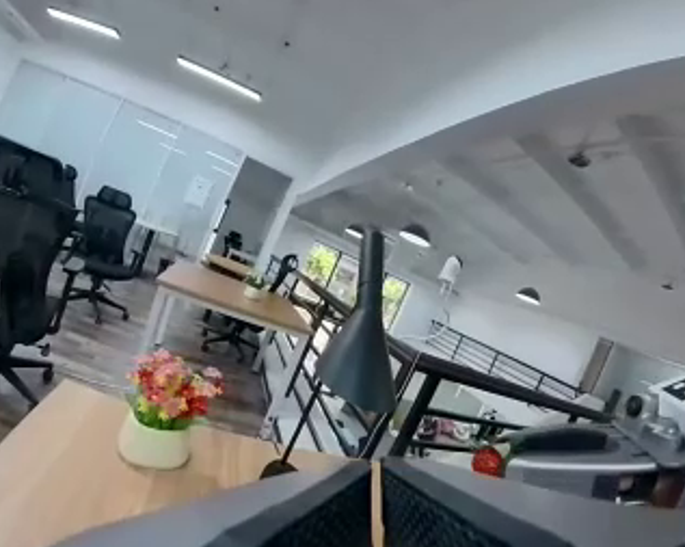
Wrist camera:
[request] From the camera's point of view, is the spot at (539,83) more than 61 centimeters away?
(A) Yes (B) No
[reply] A
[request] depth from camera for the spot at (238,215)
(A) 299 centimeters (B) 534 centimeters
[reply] B
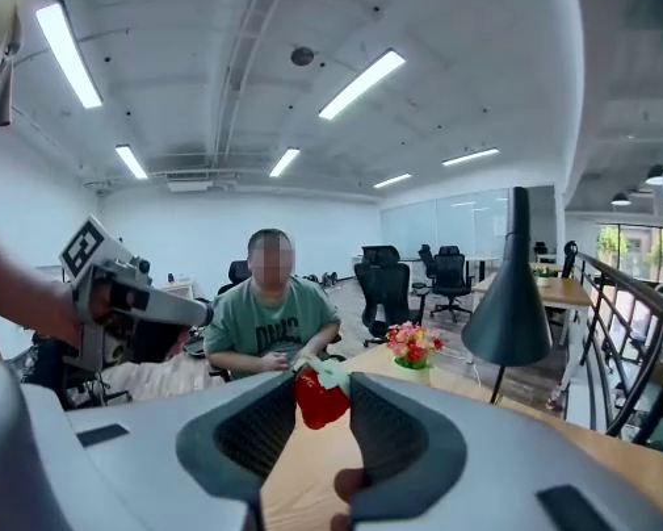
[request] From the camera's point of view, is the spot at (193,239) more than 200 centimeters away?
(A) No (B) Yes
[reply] B
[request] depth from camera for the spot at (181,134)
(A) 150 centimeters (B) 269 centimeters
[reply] B
